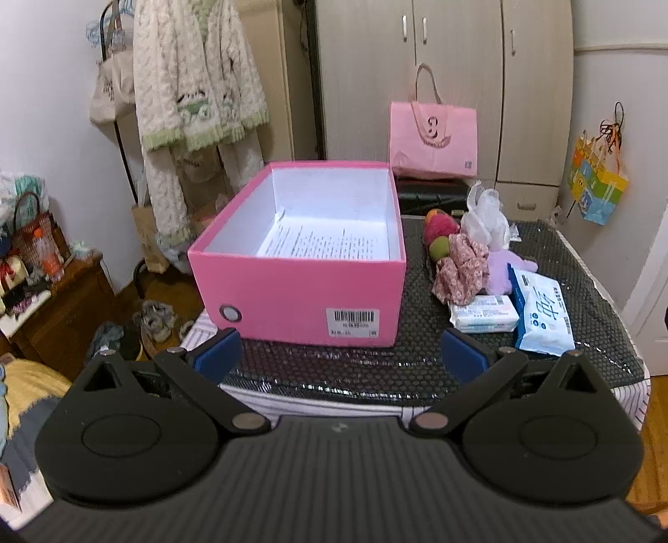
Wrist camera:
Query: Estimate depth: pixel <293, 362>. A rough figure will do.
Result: 30 centimeters
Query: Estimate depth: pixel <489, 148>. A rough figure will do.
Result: 108 centimeters
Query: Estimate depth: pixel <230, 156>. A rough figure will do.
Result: 120 centimeters
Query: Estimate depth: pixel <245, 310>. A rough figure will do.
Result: 30 centimeters
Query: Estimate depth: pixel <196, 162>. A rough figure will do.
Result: 130 centimeters
